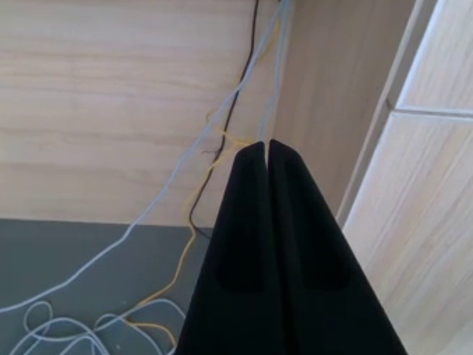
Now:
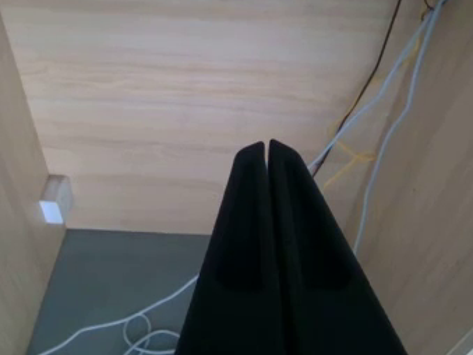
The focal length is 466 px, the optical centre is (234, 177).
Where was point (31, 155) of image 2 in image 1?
out of view
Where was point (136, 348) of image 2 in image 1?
[33, 335]
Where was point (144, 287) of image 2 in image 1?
[52, 276]
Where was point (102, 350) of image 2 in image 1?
[0, 337]
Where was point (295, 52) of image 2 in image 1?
[169, 37]
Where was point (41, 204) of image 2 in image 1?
out of view
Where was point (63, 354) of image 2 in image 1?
out of view
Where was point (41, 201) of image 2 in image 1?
out of view
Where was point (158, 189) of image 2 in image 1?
[65, 178]
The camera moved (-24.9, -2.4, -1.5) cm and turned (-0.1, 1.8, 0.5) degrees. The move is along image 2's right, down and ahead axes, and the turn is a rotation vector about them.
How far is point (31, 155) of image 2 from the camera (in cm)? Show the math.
In image 1: out of view, so can't triangulate
Estimated depth ≈ 93.8 cm
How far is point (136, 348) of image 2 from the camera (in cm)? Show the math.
In image 1: (33, 335)
Lens distortion: small
With the camera's turn undone = (33, 335) rotated by (0.1, -1.8, -0.5) degrees = (17, 338)
Parallax in x = 17 − 136 = -119 px
Pixels from centre = 17 − 234 = -217 px
Depth = (focal length × move right − pixels from centre × move ahead) / parallax = (466 × (-24.9) − (-217) × (-1.5)) / (-119) = (-11603.4 − 325.5) / (-119) = -11928.9 / (-119) = 100.2 cm
